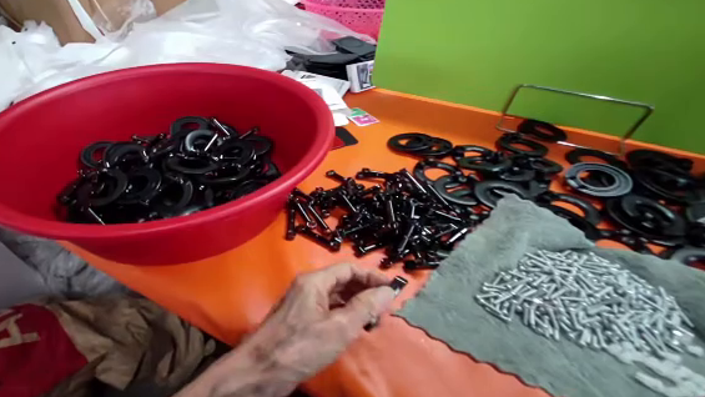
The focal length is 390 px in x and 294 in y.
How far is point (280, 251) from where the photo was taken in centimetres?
40.4

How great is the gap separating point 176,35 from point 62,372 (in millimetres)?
713

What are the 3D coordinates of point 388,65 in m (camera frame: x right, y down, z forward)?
(0.061, -0.281, 0.610)

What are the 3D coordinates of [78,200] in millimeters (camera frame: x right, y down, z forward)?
(-289, 9, 376)

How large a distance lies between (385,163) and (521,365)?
0.28 m

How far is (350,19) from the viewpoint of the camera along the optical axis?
30.28 inches

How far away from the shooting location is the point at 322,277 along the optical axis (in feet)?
0.95

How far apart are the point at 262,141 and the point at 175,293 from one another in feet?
0.80

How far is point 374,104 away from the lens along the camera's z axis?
633 mm

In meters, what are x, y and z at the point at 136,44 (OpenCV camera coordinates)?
(-0.359, -0.339, 0.551)

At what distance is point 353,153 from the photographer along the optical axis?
532 mm

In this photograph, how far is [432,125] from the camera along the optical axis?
597 mm

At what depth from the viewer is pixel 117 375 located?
25.91 inches

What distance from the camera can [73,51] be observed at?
541 millimetres

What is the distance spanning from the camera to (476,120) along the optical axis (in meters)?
0.62

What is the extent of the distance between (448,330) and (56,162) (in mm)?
441
